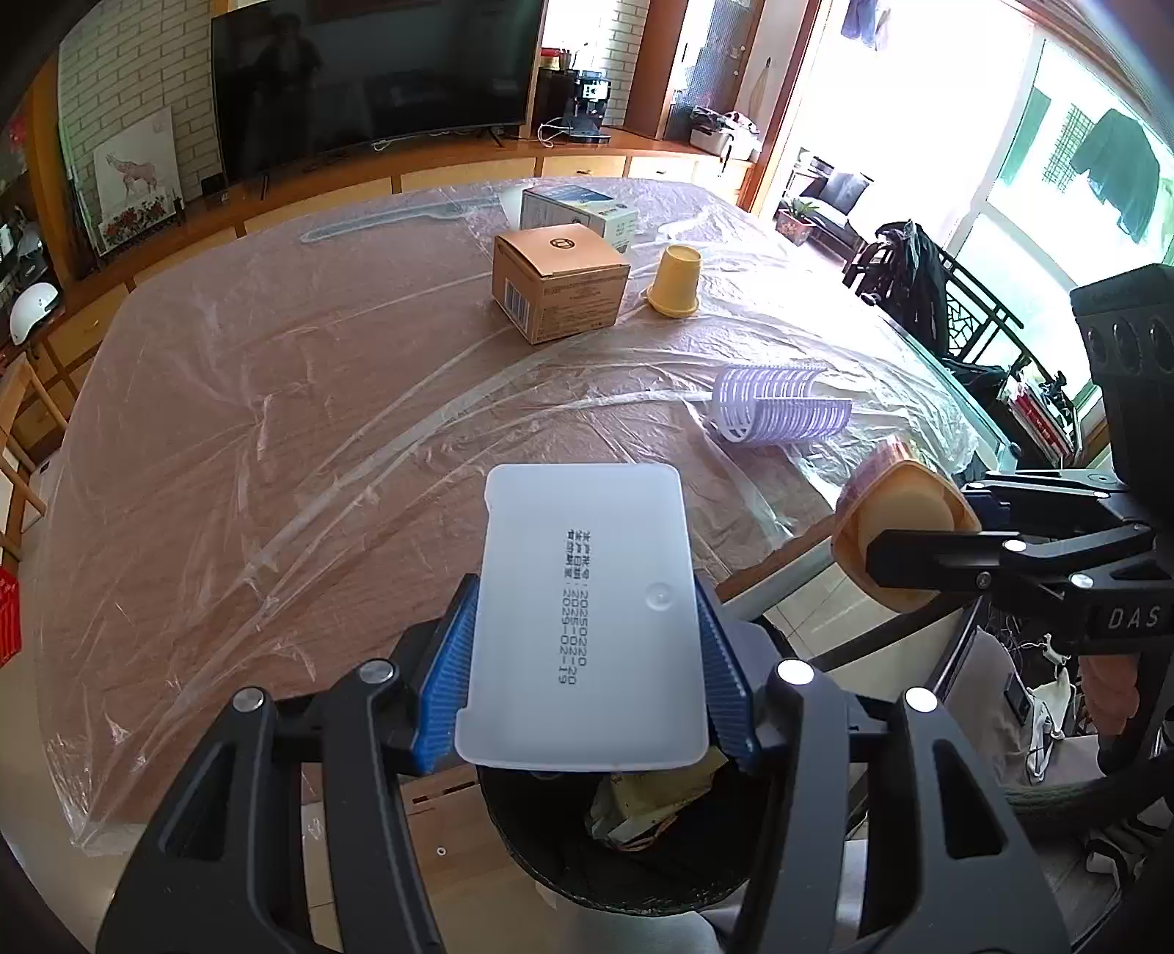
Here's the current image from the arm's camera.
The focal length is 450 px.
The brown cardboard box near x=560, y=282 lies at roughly twenty-one centimetres from the camera.
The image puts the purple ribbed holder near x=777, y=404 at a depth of nineteen centimetres.
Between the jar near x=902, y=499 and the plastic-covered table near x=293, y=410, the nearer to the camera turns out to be the jar.
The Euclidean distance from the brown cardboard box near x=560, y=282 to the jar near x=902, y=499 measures eighteen centimetres.
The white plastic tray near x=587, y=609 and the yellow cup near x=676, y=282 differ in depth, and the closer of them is the white plastic tray.
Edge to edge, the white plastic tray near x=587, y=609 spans five centimetres.
